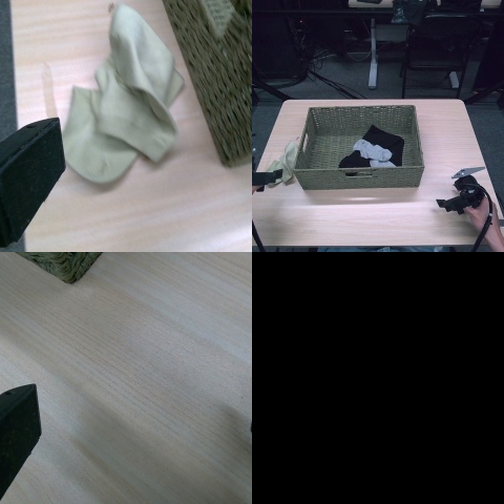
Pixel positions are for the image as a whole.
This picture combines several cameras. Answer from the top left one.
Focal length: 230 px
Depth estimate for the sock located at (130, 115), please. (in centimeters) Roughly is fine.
Looks like 22 cm.
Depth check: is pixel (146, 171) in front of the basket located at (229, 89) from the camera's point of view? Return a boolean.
False
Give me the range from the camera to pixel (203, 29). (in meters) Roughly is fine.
Approximately 0.19 m.
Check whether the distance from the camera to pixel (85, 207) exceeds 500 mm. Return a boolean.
False
